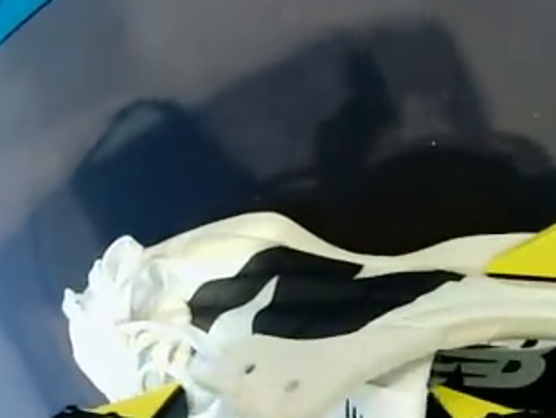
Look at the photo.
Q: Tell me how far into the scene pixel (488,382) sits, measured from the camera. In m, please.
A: 0.123
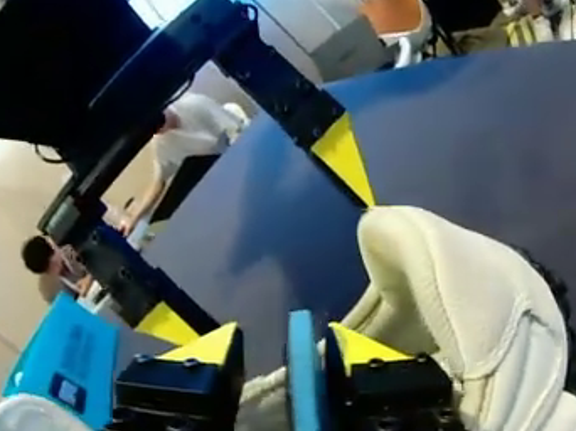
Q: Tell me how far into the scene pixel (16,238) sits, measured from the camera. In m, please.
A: 2.046
